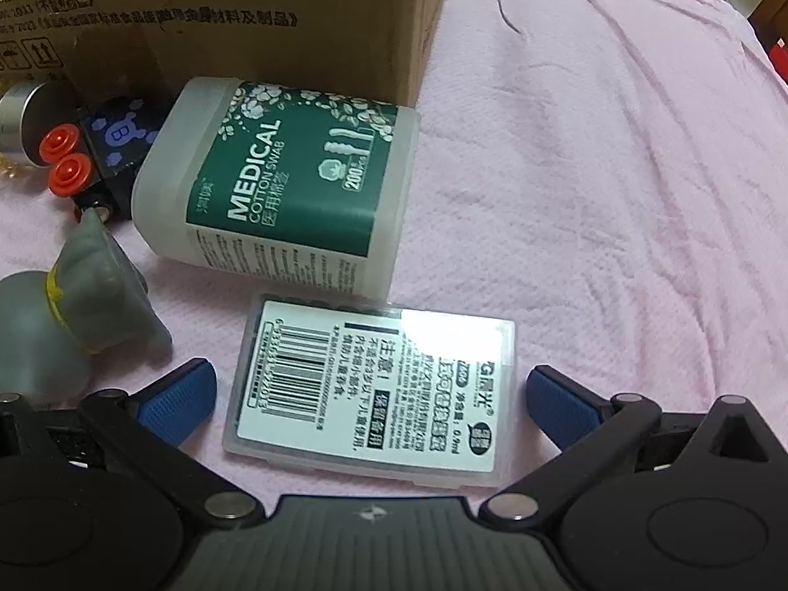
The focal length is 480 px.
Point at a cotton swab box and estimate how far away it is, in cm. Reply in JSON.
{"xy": [286, 181], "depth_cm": 13.3}
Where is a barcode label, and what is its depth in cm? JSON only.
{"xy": [373, 394], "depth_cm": 14.0}
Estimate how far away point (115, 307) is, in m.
0.122
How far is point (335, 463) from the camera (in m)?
0.132
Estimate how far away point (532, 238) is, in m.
0.172
